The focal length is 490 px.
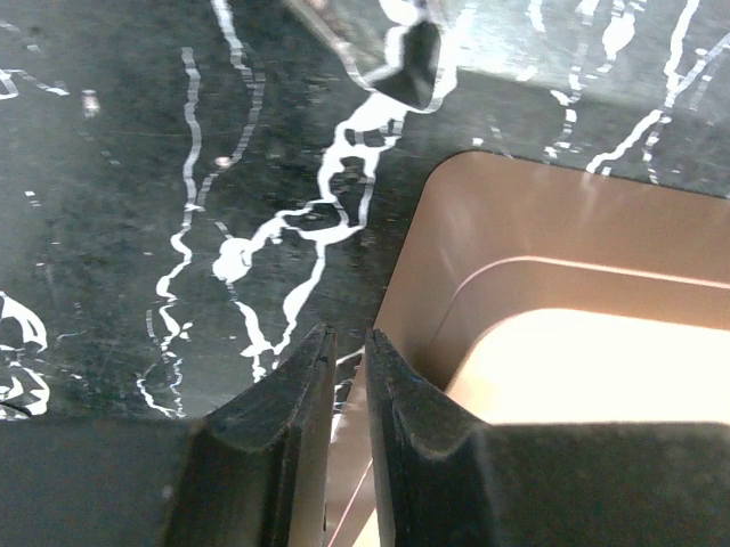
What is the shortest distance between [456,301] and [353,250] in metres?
0.06

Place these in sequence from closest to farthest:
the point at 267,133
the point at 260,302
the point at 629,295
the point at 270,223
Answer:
1. the point at 629,295
2. the point at 267,133
3. the point at 270,223
4. the point at 260,302

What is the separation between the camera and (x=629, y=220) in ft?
0.46

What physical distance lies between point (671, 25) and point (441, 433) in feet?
0.41

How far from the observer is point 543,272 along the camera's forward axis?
116 mm

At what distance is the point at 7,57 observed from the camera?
122 mm

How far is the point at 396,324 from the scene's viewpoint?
170mm

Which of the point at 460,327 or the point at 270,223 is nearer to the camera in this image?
the point at 460,327

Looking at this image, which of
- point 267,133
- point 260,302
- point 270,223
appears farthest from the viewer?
point 260,302

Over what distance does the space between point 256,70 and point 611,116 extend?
0.10 m

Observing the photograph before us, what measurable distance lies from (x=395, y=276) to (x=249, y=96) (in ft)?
0.26

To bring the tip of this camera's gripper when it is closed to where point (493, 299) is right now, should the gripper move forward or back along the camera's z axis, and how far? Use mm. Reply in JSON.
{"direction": "back", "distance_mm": 35}

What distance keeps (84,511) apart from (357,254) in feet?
0.47

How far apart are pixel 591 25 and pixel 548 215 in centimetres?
4.9

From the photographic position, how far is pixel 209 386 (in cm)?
21.9

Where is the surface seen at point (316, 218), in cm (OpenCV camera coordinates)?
(-1.6, -1.8, 16.1)

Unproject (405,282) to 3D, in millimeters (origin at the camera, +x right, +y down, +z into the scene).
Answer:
(13, 3, 165)

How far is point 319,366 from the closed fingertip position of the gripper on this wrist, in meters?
0.04

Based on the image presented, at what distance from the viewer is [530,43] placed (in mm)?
128

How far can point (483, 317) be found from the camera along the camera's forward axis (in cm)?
11.4

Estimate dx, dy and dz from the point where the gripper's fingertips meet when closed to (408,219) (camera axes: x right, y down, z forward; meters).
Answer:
(0.019, -0.037, 0.014)

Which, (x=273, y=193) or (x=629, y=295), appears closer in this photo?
(x=629, y=295)

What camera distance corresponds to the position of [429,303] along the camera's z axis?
0.465 feet

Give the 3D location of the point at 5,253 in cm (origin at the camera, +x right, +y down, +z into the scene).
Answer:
(-12.1, -0.7, 16.2)

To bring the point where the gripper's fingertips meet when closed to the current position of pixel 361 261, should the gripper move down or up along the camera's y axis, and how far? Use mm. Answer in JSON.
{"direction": "up", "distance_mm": 23}

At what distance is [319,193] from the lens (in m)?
0.15

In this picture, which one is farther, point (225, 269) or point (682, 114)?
point (225, 269)
